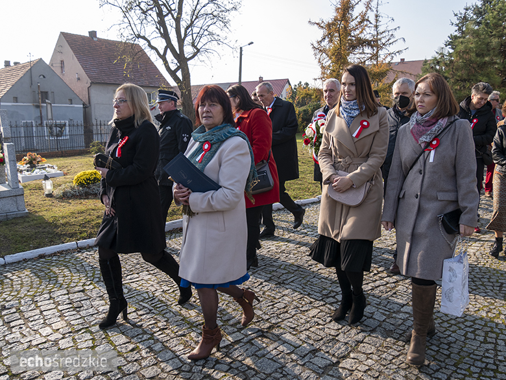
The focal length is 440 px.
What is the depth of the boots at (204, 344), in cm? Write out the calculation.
Edges: (217, 326), (200, 359)
Actual span ≈ 22.4 cm
Apparent span = sqrt((217 - 200)^2 + (359 - 326)^2) = 37 px
Distance = focal length * actual span / apparent span = 440 * 22.4 / 37 = 266.4 cm
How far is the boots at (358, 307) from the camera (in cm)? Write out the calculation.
Edges: (362, 291), (357, 322)
Actual span ≈ 22.6 cm
Apparent span = sqrt((362 - 357)^2 + (322 - 291)^2) = 31 px
Distance = focal length * actual span / apparent span = 440 * 22.6 / 31 = 320.8 cm
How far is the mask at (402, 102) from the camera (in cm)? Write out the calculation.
Edges: (393, 100), (410, 100)
Actual span ≈ 13.1 cm
Apparent span = 410 - 393 = 17 px
Distance = focal length * actual span / apparent span = 440 * 13.1 / 17 = 339.1 cm
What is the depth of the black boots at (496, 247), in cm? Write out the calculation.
Edges: (502, 237), (493, 256)
Actual span ≈ 21.5 cm
Apparent span = sqrt((502 - 493)^2 + (256 - 237)^2) = 21 px
Distance = focal length * actual span / apparent span = 440 * 21.5 / 21 = 450.5 cm
